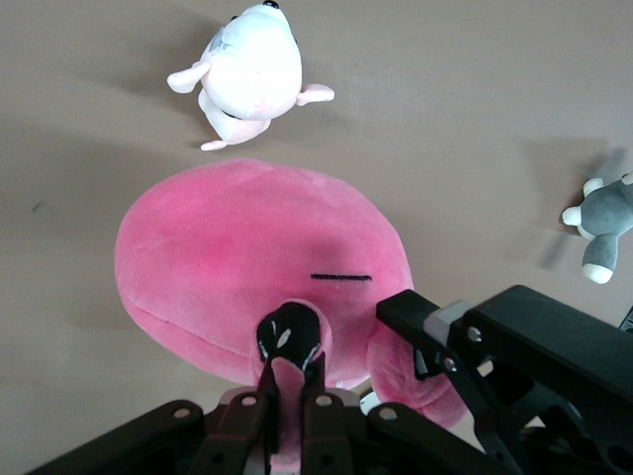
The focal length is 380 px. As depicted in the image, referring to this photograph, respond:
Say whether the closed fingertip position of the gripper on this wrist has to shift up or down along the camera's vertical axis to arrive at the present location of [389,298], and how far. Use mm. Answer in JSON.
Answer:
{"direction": "up", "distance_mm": 33}

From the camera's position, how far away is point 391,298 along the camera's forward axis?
197mm

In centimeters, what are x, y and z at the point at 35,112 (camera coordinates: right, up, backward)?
(-33.8, 15.4, -45.1)

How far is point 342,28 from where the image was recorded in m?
0.530

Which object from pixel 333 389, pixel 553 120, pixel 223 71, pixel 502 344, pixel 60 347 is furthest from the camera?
pixel 553 120

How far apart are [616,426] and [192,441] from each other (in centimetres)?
13.4

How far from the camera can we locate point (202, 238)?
19.5 centimetres

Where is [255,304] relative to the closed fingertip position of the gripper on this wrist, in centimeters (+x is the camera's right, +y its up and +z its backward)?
(-2.1, 3.2, -2.1)

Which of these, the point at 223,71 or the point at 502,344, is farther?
the point at 223,71

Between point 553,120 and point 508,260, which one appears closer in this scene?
point 553,120

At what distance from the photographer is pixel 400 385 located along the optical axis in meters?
0.181

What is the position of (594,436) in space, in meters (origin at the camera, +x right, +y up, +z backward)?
(0.095, -0.067, -0.131)

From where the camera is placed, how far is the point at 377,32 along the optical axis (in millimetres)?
547

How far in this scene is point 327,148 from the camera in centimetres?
58.6

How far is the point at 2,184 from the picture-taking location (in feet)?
1.528

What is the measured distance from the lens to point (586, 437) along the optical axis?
5.62 inches

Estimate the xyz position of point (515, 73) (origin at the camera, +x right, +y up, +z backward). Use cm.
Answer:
(33.5, 28.7, -64.9)

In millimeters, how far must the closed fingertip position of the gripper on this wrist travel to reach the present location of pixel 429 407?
65

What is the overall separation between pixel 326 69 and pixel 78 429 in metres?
0.684

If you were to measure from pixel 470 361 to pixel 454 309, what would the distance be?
26 mm

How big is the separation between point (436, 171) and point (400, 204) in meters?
0.086

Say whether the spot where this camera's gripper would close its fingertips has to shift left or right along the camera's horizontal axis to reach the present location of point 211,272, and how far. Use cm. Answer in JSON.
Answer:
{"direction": "left", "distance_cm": 4.3}

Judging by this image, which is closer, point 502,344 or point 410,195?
point 502,344

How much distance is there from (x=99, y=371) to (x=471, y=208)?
69.5cm

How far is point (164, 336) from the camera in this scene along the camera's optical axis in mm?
194

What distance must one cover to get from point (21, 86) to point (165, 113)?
15.5cm

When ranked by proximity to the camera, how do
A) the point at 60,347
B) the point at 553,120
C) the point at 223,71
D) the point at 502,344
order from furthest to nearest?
the point at 553,120
the point at 60,347
the point at 223,71
the point at 502,344
